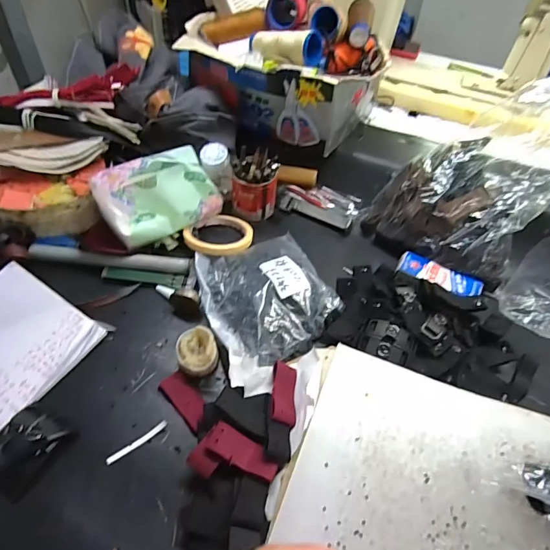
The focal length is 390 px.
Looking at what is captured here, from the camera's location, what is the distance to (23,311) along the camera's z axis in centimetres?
42.8

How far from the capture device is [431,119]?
68.7cm

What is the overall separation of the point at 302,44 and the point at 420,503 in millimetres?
528

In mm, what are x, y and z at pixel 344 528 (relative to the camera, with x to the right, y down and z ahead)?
(54, 197, 304)

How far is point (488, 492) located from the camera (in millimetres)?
327

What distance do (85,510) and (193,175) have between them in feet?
1.26

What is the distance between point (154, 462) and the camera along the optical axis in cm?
36.6

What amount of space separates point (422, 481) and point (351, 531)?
75 millimetres

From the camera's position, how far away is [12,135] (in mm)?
559

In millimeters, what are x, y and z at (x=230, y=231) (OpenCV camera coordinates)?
(-66, -65, 586)

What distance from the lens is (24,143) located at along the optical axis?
0.55 meters

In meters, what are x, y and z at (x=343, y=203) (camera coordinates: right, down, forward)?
(0.106, -0.110, 0.602)

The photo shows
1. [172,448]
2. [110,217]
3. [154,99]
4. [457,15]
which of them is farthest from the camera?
[457,15]

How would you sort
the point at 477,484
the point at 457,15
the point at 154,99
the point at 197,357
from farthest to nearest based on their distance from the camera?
the point at 457,15 → the point at 154,99 → the point at 197,357 → the point at 477,484

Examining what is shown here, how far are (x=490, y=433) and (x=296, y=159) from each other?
16.96 inches

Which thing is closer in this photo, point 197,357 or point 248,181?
point 197,357

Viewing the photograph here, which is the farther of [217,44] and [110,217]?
[217,44]

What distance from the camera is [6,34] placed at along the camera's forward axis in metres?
0.65

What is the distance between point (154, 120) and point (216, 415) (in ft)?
1.37

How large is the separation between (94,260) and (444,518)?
1.513 feet

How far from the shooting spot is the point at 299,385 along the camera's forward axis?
1.351 feet

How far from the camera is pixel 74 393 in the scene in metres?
0.40
